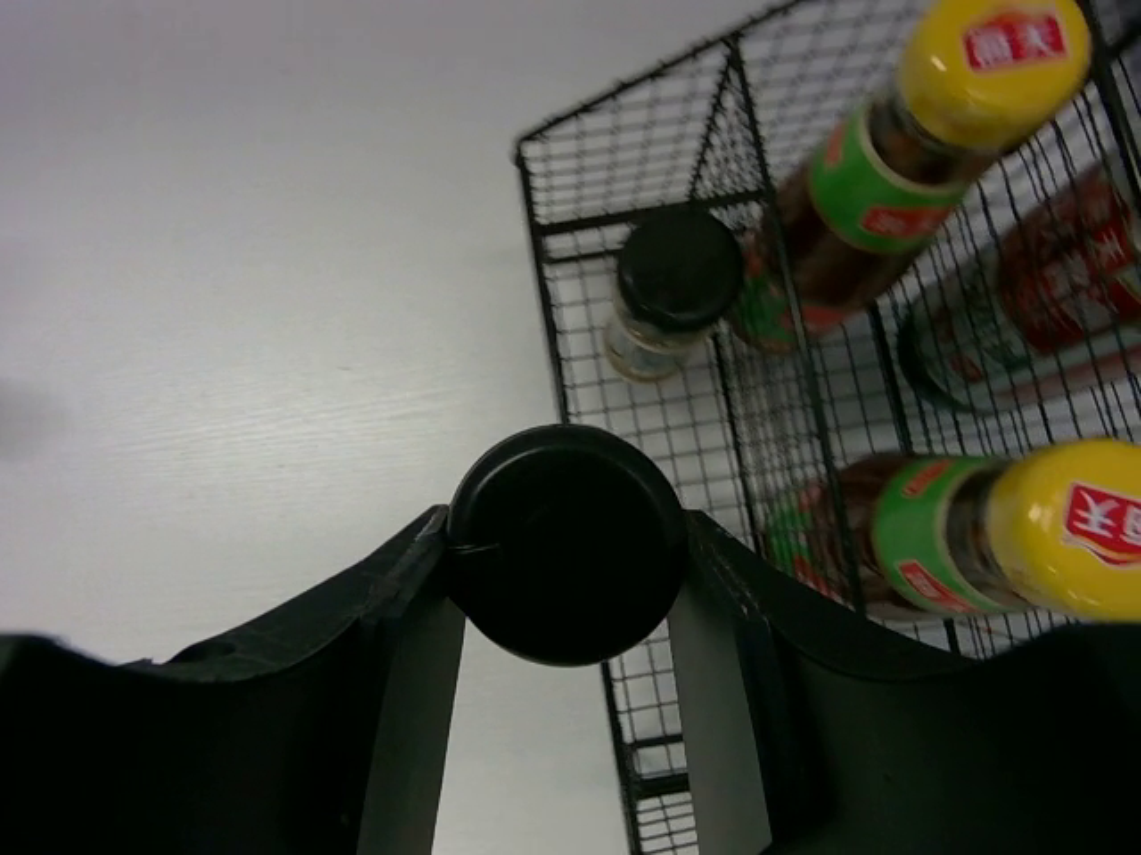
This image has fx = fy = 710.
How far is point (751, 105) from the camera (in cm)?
21.1
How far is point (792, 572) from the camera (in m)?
0.255
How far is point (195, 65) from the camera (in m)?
0.397
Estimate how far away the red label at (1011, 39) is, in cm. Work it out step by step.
Actual size: about 1.8 cm
Opposite edges: (965, 47), (1064, 30)
Size in the image = sqrt((1064 - 965)^2 + (47 - 30)^2) = 100 px
Distance = focal length * actual size / size in the image = 710 * 1.8 / 100 = 12.8 cm
